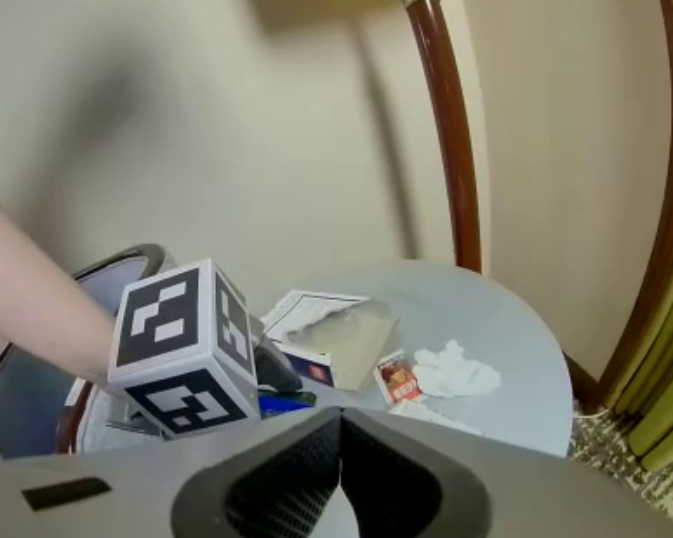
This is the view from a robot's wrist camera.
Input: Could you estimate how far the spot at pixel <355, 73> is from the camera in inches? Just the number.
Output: 24.1
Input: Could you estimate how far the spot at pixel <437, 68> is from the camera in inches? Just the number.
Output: 15.4
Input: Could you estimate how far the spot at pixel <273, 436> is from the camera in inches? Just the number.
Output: 3.1
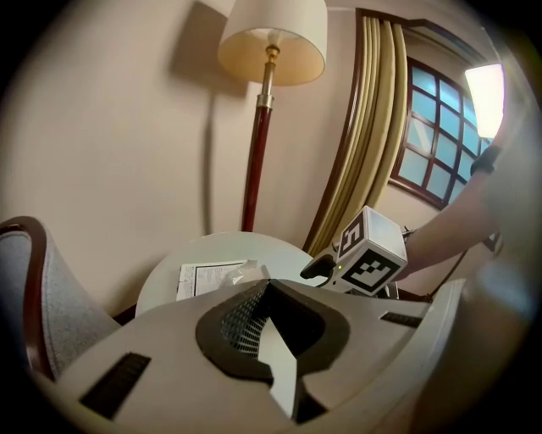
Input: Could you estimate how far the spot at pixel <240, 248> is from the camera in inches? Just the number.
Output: 15.6
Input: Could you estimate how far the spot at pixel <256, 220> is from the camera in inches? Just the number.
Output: 39.7
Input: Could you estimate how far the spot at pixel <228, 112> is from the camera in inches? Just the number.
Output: 22.2
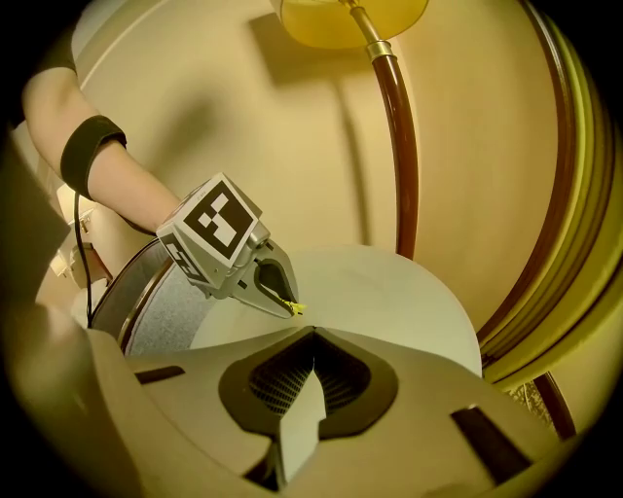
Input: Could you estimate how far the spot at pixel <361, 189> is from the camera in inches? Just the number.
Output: 23.9
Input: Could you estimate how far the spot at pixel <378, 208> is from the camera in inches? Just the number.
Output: 26.0
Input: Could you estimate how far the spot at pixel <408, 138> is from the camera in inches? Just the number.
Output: 10.4
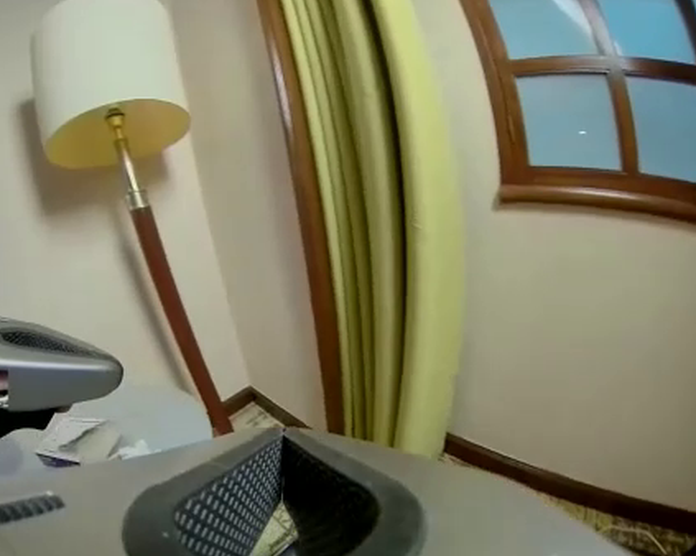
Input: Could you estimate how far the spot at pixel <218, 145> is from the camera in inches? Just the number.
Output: 29.0
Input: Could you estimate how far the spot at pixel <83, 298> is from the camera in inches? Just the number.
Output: 21.3
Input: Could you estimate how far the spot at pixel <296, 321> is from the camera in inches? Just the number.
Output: 30.3
